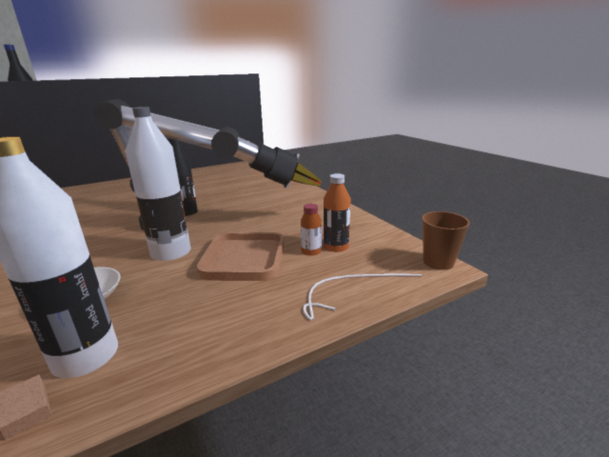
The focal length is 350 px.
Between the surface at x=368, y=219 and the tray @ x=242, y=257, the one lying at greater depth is the surface at x=368, y=219.
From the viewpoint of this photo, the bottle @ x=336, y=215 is 73.6 centimetres away.
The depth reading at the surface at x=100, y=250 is 80.3 centimetres.
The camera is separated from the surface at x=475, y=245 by 250.3 centimetres.
